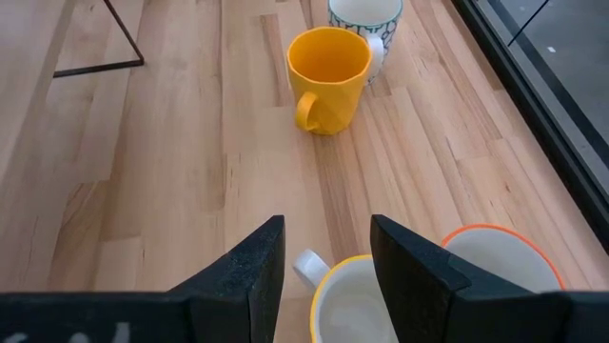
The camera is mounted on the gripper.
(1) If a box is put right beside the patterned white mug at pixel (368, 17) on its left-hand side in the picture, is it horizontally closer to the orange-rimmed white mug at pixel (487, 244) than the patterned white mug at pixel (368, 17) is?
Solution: no
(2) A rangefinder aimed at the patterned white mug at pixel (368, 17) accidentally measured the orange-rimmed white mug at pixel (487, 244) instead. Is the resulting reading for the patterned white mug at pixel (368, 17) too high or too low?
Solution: too low
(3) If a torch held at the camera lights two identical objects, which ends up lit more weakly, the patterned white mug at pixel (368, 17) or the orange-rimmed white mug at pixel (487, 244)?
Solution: the patterned white mug
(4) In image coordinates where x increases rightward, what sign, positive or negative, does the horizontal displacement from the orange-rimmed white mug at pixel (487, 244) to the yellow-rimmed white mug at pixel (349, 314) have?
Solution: negative
